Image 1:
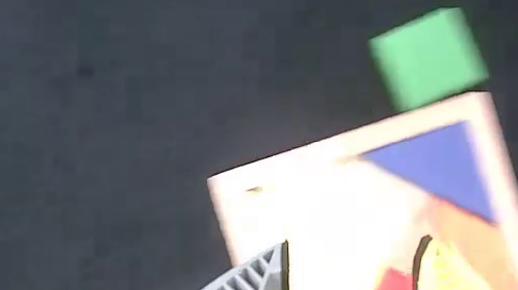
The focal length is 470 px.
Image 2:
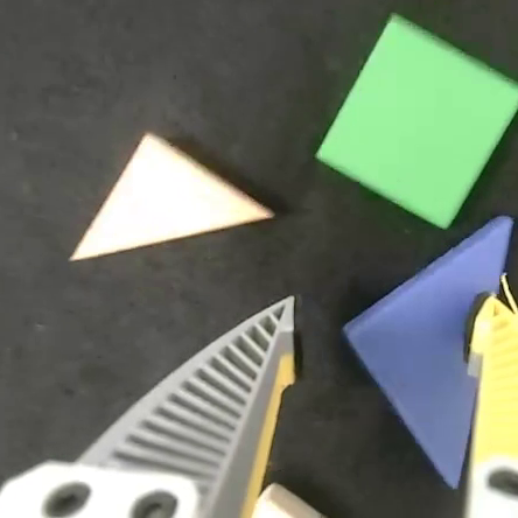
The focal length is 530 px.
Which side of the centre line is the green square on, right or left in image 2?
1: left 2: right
2
